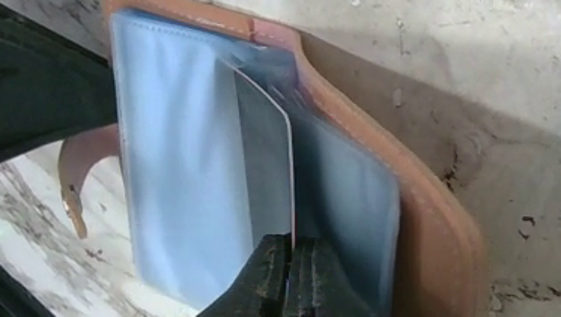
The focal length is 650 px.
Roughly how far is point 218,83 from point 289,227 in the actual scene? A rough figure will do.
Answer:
approx 0.04m
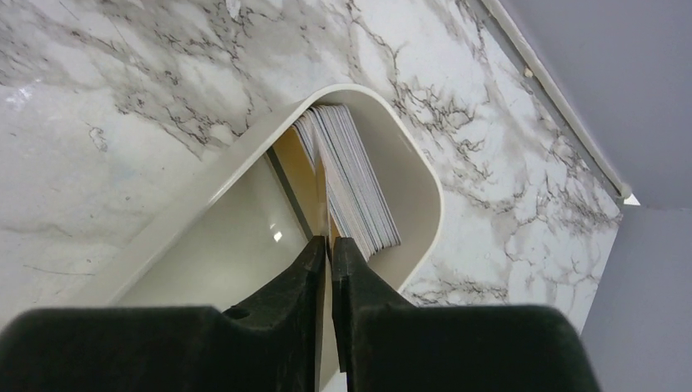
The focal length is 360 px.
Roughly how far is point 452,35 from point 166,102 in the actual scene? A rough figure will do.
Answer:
approx 0.23m
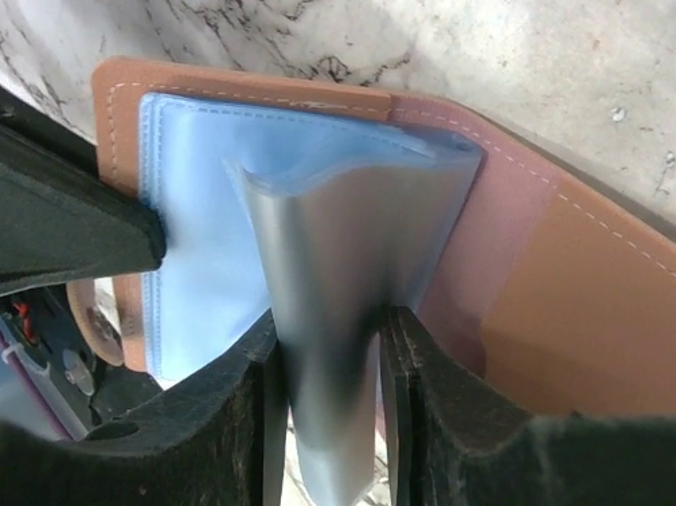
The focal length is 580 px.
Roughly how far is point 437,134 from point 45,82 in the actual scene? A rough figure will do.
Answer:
approx 0.19m
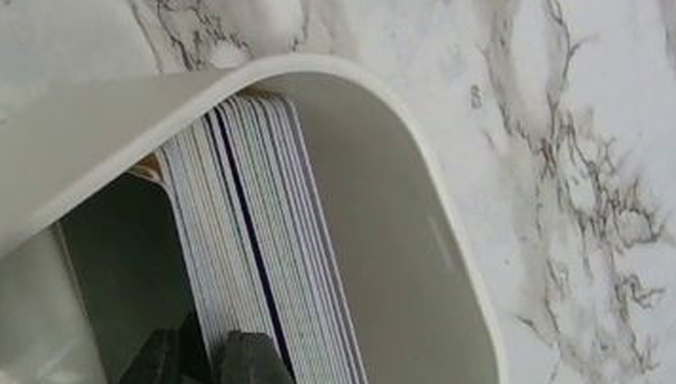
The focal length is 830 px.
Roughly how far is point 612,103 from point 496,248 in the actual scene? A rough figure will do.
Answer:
approx 0.08m
